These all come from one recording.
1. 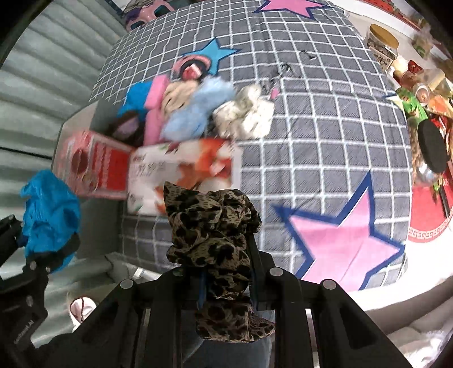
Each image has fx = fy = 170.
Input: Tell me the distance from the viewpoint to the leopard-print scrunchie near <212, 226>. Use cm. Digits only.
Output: 8.7
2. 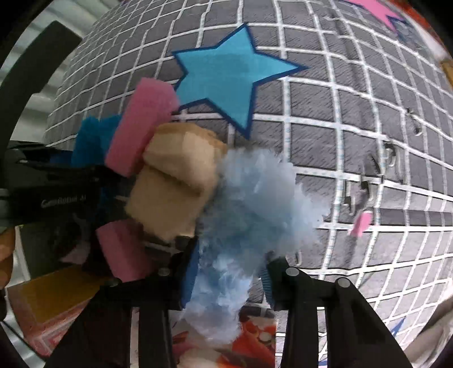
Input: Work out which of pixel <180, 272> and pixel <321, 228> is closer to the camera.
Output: pixel <180, 272>
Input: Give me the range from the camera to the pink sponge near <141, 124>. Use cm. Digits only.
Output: 9.4
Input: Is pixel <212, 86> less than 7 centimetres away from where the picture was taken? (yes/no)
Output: no
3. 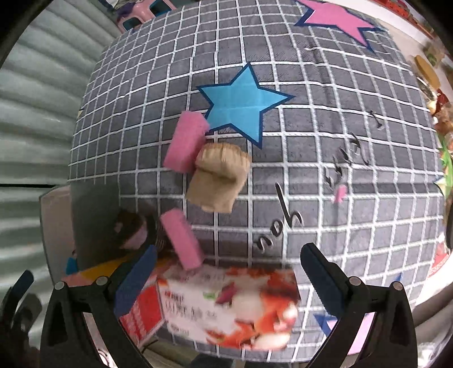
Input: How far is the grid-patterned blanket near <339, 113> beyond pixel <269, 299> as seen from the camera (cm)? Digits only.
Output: 4.0
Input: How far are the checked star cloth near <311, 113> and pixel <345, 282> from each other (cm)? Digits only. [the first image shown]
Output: 26.1
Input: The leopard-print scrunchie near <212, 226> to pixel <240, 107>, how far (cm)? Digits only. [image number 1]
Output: 19.0
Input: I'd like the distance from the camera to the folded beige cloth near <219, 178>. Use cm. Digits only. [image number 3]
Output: 17.3
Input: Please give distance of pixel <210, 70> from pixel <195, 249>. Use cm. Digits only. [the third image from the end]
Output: 32.4
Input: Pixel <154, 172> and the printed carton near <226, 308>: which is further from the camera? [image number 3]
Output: pixel <154, 172>
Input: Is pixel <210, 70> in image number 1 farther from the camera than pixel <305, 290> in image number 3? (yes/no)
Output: yes
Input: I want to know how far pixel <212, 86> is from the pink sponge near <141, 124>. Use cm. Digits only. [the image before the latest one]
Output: 6.6
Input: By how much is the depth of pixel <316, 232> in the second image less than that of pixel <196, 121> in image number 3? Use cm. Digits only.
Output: 6.8
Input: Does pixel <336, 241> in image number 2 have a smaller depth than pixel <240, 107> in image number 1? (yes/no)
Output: yes
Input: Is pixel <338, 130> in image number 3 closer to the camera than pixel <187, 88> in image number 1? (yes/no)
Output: yes
